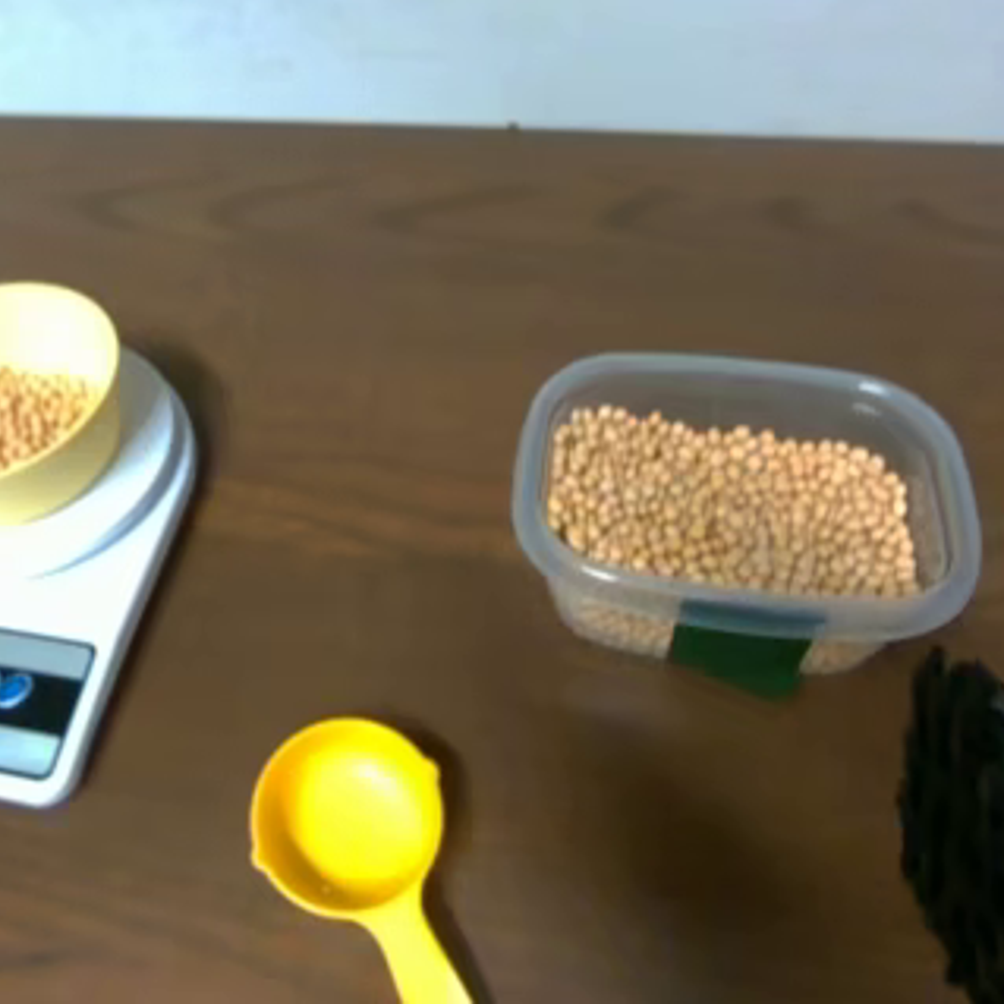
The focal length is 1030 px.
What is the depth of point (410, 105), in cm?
67.1
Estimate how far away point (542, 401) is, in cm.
40.3
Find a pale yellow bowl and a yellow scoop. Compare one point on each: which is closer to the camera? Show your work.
Pale yellow bowl: pixel (33, 328), depth ≈ 46.7 cm
Yellow scoop: pixel (347, 797), depth ≈ 36.2 cm
Compare the depths: 36.2 < 46.7
Answer: yellow scoop
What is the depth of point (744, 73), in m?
0.61
